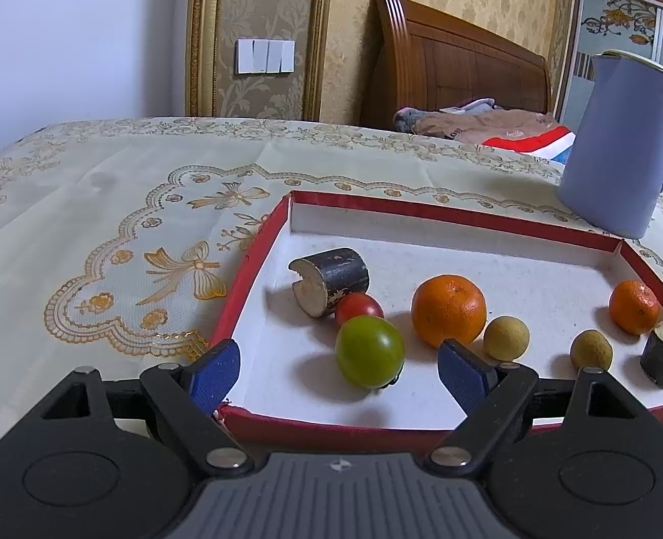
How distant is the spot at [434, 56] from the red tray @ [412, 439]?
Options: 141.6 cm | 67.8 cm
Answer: 141.6 cm
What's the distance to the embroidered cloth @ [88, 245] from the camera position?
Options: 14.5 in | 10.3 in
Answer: 10.3 in
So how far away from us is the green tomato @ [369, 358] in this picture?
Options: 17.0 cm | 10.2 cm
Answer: 17.0 cm
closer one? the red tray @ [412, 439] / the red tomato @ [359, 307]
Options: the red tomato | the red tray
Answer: the red tray
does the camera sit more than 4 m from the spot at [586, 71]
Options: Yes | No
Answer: No
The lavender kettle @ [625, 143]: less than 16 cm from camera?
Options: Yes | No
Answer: No
